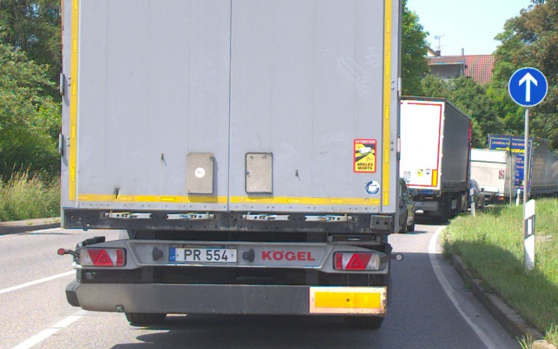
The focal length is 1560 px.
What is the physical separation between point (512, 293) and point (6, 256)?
34.5ft

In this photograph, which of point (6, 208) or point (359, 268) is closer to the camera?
point (359, 268)

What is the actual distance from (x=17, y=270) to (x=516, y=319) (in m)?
8.85

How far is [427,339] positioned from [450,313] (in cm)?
250

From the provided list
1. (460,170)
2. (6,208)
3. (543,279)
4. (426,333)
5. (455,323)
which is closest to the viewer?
(426,333)

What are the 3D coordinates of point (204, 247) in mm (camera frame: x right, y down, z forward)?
(-677, 662, 14242)

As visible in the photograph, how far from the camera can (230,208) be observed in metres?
11.6

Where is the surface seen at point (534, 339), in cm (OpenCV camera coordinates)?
(214, 138, 1308)

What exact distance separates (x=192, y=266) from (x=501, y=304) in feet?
18.0

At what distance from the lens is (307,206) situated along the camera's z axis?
1153cm

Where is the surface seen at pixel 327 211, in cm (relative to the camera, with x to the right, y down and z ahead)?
(37, 28, 1172)

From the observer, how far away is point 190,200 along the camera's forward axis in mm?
11600

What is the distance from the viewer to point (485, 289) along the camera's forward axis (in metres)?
18.9

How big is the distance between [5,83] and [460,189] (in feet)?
60.0

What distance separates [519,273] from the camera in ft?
62.5

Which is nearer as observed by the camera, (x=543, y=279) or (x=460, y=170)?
(x=543, y=279)

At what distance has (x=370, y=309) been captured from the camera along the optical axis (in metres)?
11.6

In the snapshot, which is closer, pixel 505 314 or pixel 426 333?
pixel 426 333

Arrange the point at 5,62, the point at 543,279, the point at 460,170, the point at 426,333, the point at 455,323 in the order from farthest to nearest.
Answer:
the point at 460,170 → the point at 5,62 → the point at 543,279 → the point at 455,323 → the point at 426,333

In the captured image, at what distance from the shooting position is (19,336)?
1362 centimetres

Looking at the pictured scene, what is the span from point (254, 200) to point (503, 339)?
3.40 m

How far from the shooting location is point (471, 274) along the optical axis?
73.7 ft

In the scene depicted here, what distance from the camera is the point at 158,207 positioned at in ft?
38.1
